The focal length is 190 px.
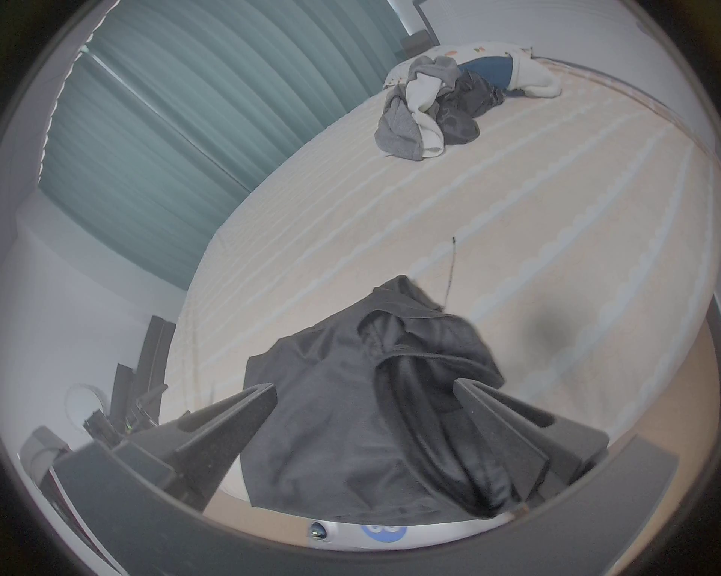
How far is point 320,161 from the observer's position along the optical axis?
583 millimetres

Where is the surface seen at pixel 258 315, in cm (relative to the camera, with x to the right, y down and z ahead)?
(-18.8, 5.0, 33.5)

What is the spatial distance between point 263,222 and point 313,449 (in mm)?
635

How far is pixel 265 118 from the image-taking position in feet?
3.31

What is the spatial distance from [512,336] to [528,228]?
0.367 ft

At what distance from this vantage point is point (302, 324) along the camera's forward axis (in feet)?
0.86

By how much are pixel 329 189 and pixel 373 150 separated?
0.15 meters

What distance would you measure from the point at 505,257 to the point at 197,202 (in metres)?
2.06

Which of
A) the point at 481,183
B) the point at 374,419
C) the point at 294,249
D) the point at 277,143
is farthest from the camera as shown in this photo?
the point at 277,143

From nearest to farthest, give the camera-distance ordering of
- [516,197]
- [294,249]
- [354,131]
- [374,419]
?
1. [374,419]
2. [516,197]
3. [294,249]
4. [354,131]

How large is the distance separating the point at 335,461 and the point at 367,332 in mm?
127

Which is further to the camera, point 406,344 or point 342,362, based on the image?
point 342,362

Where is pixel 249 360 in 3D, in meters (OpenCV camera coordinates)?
(-0.175, 0.114, 0.273)

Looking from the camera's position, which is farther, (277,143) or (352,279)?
(277,143)

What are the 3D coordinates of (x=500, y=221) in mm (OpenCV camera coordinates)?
(149, -72, 174)

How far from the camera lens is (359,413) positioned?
0.506 ft

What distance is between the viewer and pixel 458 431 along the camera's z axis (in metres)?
0.11

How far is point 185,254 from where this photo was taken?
1623 mm

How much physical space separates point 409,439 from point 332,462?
0.08 metres

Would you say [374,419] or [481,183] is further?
[481,183]

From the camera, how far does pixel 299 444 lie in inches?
6.54

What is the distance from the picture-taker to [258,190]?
101.5cm

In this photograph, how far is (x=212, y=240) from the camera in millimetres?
1186
